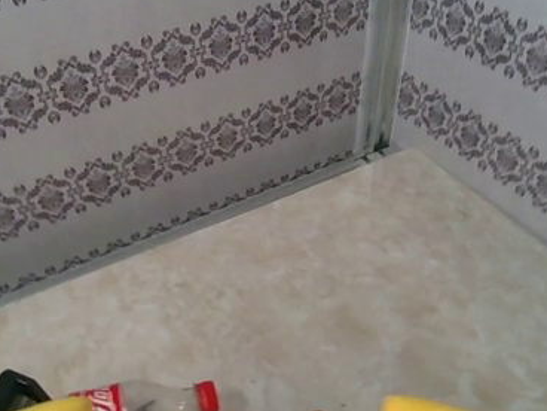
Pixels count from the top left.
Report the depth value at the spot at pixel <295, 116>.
Around 82.1cm
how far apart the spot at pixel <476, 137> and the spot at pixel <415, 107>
Around 10.7cm
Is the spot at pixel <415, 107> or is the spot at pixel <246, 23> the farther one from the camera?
The spot at pixel <415, 107>
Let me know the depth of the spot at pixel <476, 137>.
Around 75.9cm
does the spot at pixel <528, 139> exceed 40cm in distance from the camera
Yes
